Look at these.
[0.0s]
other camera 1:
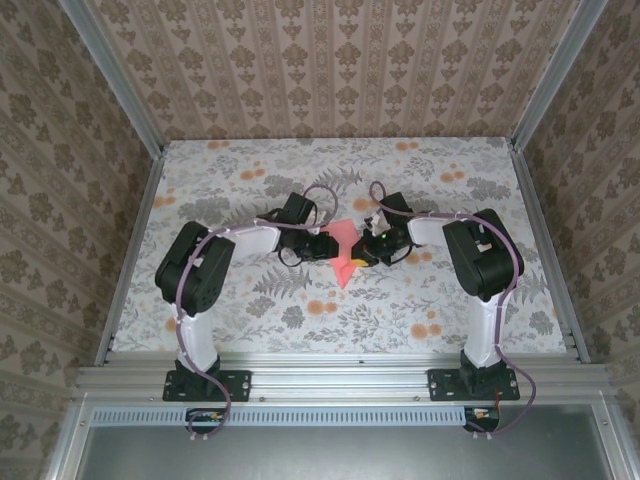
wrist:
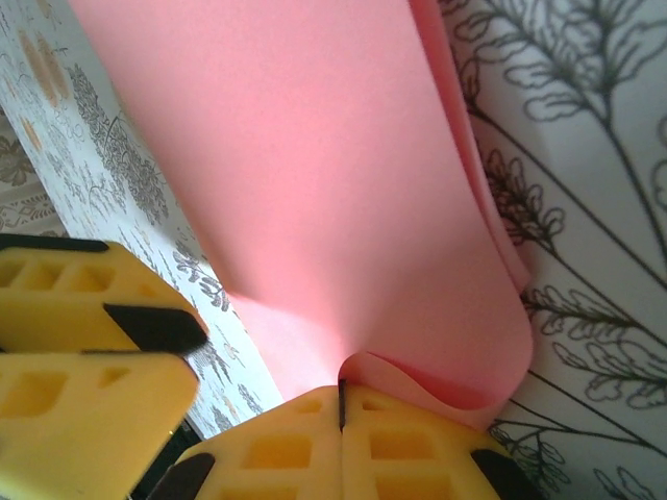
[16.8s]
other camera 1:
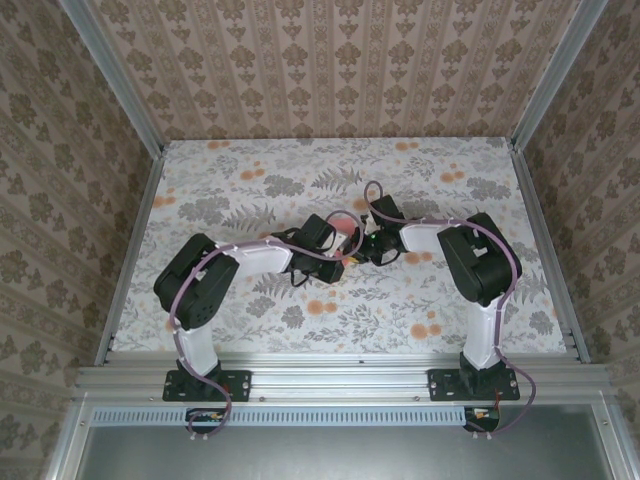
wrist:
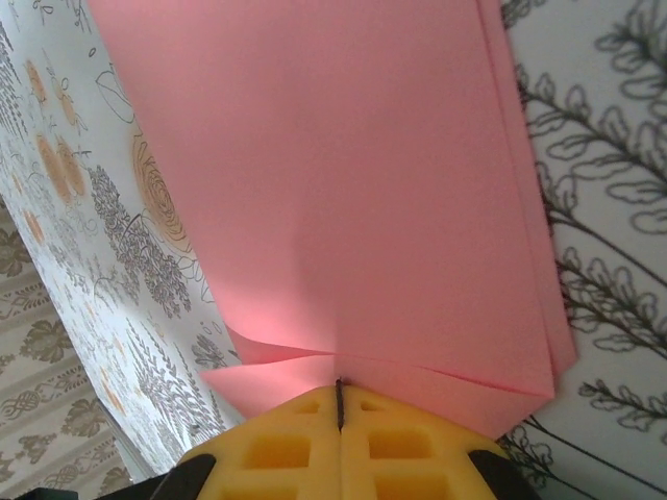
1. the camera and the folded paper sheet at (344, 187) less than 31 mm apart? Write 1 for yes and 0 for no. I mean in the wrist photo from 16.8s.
0
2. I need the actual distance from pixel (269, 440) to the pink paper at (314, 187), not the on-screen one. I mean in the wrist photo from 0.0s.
Approximately 44 mm
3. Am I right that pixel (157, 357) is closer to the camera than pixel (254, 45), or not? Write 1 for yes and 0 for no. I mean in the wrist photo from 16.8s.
0
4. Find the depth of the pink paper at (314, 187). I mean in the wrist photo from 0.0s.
Approximately 70 mm
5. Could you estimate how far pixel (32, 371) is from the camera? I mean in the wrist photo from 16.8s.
Approximately 580 mm
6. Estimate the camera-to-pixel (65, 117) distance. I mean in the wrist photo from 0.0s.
Approximately 221 mm
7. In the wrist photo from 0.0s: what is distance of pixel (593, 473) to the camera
Approximately 55 mm
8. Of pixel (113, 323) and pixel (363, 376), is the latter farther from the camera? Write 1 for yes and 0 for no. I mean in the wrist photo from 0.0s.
0
